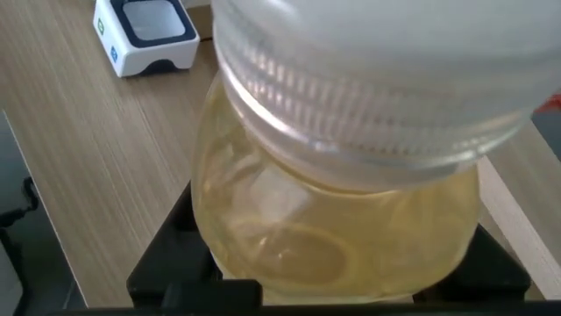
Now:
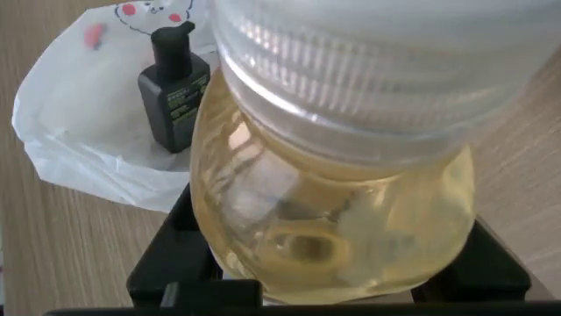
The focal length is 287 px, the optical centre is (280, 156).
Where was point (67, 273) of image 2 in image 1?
[25, 29]
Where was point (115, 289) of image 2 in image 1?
[64, 47]
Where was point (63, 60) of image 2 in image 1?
out of view
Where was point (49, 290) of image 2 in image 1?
[14, 34]
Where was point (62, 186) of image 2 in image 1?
out of view
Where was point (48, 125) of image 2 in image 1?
out of view
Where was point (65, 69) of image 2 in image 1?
out of view
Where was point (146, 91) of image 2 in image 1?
out of view
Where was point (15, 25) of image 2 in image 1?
out of view
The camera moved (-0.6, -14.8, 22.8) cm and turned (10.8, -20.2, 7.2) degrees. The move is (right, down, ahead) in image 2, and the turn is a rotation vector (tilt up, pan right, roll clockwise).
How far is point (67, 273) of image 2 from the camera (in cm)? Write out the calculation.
Match in image 1: (25, 29)
Lens distortion: small
With the camera's turn undone = (25, 29) rotated by (-10.8, 20.2, -7.2) degrees = (167, 127)
Disparity in y = 127 - 273 = -146 px
Pixels from centre = 127 - 156 = -29 px
Depth = (focal length * move down - pixels from centre * move ahead) / disparity = (287 * (-14.8) - (-29) * 22.8) / (-146) = (-4247.6 - (-661.2)) / (-146) = -3586.4 / (-146) = 24.6 cm
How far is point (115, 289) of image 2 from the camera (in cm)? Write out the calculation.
Match in image 1: (64, 47)
Lens distortion: small
With the camera's turn undone = (64, 47) rotated by (-10.8, 20.2, -7.2) degrees = (192, 135)
Disparity in y = 135 - 289 = -154 px
Pixels from centre = 135 - 156 = -21 px
Depth = (focal length * move down - pixels from centre * move ahead) / disparity = (287 * (-14.8) - (-21) * 22.8) / (-154) = (-4247.6 - (-478.8)) / (-154) = -3768.8 / (-154) = 24.5 cm
